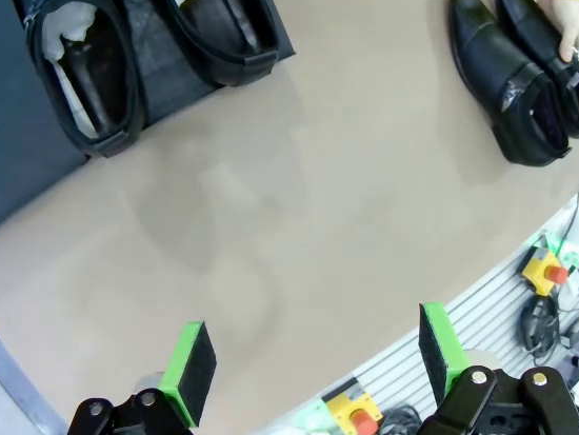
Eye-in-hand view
The spot at pixel (21, 387) — depth? In centimetres, please.
120.4cm

How far back from the lens is the spot at pixel (438, 154)? In centimetres, please.
47.3cm

How far is the spot at pixel (21, 387) located from the spot at pixel (279, 228)? In centimetres, please.
152.5cm

Which is closer: the spot at pixel (110, 107), the spot at pixel (279, 228)?
The spot at pixel (110, 107)

